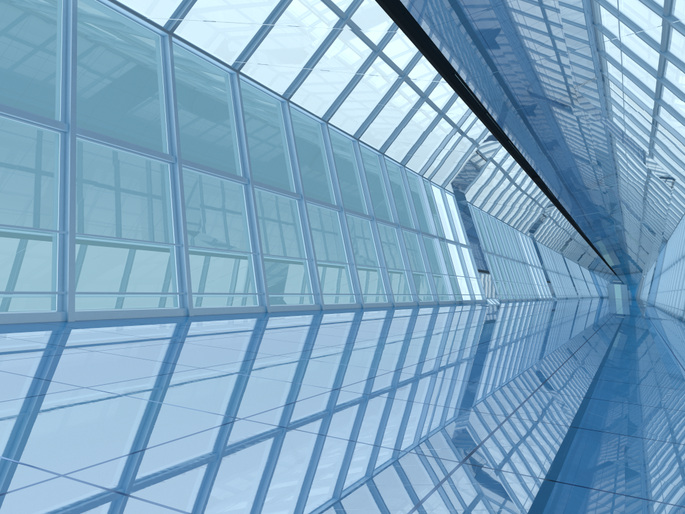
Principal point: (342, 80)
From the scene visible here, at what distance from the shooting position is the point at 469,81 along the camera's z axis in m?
8.67

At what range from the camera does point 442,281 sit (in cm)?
3550

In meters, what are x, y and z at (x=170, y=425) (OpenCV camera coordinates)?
(-0.73, 1.46, 2.40)

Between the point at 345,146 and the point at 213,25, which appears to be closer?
the point at 213,25

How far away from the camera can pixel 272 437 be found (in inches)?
91.1

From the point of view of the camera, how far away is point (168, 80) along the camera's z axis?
953 cm

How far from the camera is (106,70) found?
53.3 meters

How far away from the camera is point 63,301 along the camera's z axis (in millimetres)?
6319

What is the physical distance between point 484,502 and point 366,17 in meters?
5.51

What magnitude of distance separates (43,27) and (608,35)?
58.0 m

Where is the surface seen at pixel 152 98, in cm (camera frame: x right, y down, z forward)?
(-1712, 164, 5096)

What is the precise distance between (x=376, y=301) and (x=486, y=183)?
1618cm

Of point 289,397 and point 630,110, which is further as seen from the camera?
point 630,110

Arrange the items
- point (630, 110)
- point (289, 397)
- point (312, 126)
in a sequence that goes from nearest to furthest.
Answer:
point (289, 397)
point (630, 110)
point (312, 126)

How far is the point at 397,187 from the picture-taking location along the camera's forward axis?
38.3 metres

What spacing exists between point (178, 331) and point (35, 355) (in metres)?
2.13

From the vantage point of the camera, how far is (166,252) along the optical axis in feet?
145

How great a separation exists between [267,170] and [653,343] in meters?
35.2

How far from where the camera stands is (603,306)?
30740 millimetres

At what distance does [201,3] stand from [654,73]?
7296 millimetres

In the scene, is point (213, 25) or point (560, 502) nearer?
point (560, 502)

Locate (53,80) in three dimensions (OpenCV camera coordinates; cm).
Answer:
(-2749, 2, 5393)

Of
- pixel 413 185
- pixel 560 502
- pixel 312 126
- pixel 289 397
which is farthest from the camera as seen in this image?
pixel 312 126
